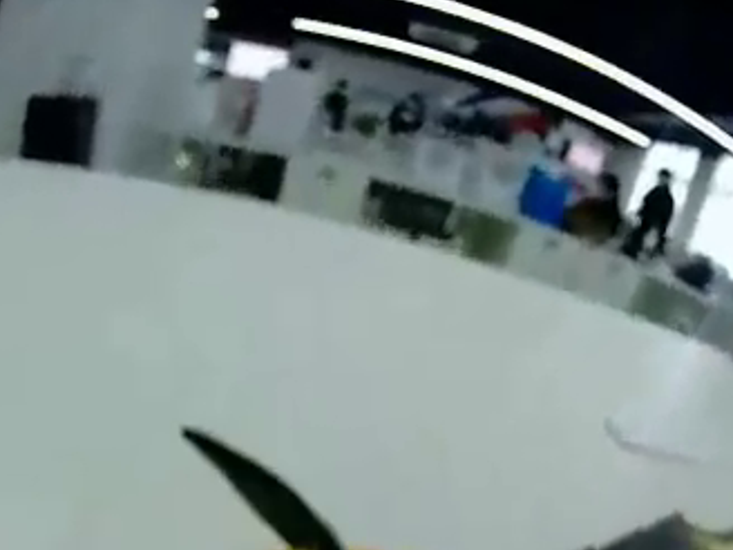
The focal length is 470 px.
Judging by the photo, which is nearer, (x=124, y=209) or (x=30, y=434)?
(x=30, y=434)

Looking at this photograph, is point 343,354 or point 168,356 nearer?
point 168,356

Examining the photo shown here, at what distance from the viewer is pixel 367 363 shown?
0.461m

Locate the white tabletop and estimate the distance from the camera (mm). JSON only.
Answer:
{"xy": [1, 363], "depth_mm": 291}

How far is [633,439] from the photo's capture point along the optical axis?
0.462 m

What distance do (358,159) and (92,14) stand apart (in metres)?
1.687

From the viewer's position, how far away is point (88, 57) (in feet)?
6.714

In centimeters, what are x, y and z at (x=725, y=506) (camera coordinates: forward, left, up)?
(37.3, -41.4, -23.5)

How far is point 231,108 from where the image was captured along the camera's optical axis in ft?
7.526

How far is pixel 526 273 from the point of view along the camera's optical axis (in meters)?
2.367

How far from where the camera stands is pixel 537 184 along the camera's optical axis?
240.9 cm

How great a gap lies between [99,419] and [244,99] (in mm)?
2340

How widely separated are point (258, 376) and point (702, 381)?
0.870 metres

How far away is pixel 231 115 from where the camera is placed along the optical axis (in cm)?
230.9

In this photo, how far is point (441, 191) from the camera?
7.722 feet

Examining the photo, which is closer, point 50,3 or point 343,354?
point 343,354

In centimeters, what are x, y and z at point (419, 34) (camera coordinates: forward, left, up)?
(614.9, -78.4, 344.6)

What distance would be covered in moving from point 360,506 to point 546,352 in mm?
446
